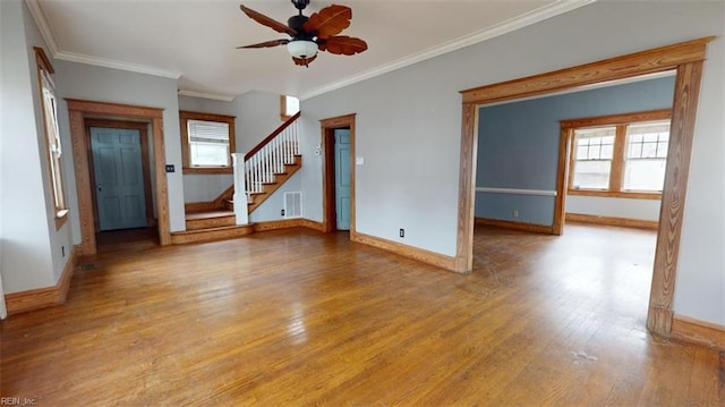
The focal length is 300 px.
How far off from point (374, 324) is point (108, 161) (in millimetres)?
6512

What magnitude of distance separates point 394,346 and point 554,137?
19.3ft

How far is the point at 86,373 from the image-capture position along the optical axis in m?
1.90

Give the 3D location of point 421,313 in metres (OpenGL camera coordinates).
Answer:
(0.53, -0.98, -2.72)

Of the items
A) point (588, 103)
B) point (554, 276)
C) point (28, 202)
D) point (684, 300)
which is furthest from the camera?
point (588, 103)

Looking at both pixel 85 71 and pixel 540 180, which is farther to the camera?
pixel 540 180

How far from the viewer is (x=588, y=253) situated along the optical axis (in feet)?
15.3

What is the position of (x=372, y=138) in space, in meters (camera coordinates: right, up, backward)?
(0.15, 1.03, -4.86)

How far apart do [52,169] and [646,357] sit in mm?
5636

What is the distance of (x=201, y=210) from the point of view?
6.76 meters

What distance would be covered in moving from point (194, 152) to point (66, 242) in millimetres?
3437

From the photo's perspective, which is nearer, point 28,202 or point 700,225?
point 700,225

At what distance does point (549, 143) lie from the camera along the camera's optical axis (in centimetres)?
623

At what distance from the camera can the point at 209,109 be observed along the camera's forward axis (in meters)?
6.88

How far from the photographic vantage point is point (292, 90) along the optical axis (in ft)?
19.5

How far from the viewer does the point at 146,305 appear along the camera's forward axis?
284cm

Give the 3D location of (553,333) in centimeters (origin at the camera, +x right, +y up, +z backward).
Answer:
(151, -103, -240)

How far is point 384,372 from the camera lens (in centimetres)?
194

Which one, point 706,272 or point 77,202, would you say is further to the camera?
point 77,202

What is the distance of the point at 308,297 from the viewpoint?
3033 mm

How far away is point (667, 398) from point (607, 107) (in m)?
5.76

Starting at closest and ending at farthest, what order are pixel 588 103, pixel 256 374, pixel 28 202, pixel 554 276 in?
1. pixel 256 374
2. pixel 28 202
3. pixel 554 276
4. pixel 588 103

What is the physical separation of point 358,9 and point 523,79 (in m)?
1.78
